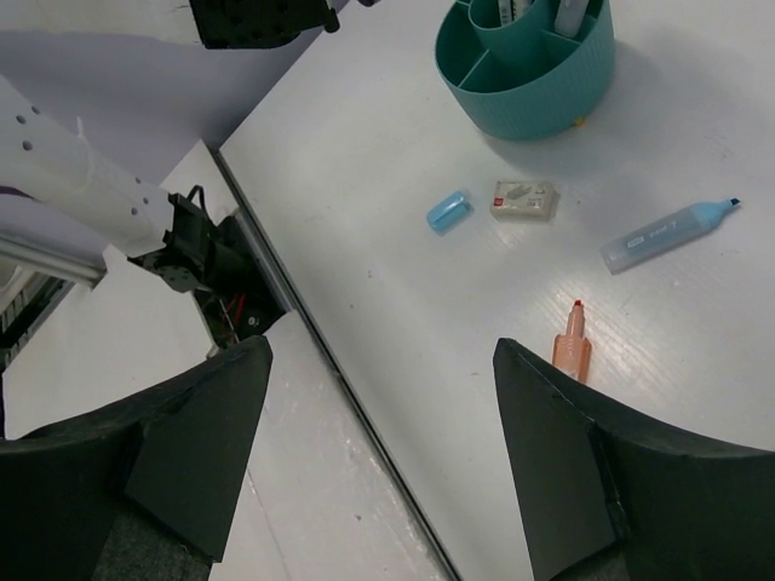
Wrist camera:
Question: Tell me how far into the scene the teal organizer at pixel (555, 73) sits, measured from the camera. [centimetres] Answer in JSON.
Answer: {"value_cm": 37.0}

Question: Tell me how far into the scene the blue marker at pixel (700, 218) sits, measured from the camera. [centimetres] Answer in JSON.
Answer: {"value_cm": 36.2}

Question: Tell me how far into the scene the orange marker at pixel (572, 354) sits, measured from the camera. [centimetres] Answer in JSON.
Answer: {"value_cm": 37.5}

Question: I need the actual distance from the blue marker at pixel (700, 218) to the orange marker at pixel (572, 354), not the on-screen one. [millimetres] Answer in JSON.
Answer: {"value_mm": 143}

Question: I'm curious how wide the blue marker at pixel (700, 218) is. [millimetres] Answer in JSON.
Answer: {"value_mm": 24}

